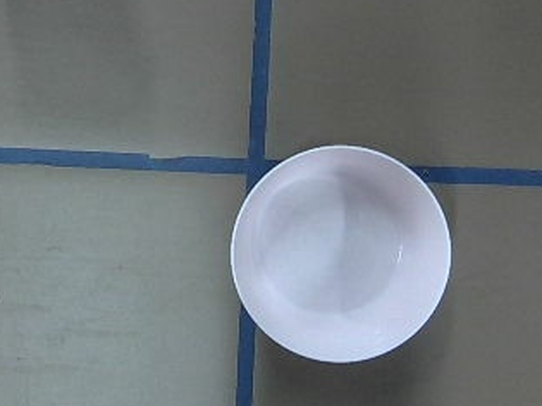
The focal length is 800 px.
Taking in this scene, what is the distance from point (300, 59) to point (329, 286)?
13.7 cm

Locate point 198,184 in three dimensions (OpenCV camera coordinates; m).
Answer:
(-0.043, -0.011, 0.477)

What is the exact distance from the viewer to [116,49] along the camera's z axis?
46.7 centimetres

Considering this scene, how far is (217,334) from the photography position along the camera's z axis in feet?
1.591

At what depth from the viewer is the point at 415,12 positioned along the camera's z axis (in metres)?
0.475

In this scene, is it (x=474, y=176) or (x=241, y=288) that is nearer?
(x=241, y=288)

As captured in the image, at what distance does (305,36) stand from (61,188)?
172mm

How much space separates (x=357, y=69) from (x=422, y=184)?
8.2 cm

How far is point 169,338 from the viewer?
48.3 centimetres

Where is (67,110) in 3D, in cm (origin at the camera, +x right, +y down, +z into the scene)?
(-12.1, -5.5, 46.8)

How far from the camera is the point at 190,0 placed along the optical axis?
1.532 feet

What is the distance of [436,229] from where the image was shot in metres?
0.451

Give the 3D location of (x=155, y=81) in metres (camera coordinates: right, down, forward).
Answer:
(-0.069, -0.072, 0.470)

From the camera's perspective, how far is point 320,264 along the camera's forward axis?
48.4 cm

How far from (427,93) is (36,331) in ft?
0.901

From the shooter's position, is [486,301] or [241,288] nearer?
[241,288]

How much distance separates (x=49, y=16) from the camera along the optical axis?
0.463 m

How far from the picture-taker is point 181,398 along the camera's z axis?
0.487 meters

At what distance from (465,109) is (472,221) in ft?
0.220
